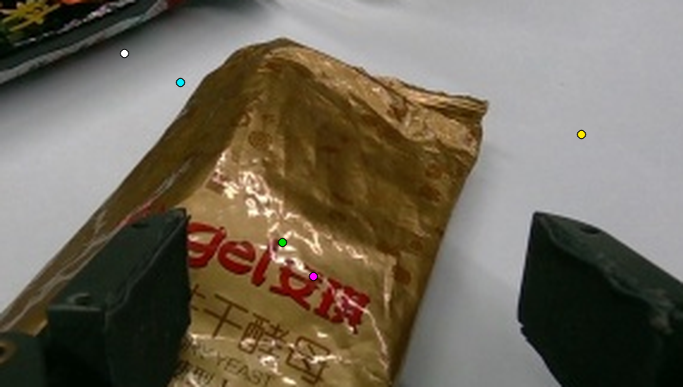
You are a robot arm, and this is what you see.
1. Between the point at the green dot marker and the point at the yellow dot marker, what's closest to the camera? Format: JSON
{"estimate": "point at the green dot marker"}
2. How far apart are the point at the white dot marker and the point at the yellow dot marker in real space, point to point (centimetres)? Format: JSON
{"estimate_cm": 17.5}
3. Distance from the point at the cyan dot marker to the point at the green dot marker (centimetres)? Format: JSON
{"estimate_cm": 9.7}
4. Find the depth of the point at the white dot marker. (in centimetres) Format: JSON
{"estimate_cm": 19.4}
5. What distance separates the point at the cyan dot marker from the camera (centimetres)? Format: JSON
{"estimate_cm": 18.8}
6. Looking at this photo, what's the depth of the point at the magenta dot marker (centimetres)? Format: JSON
{"estimate_cm": 11.9}
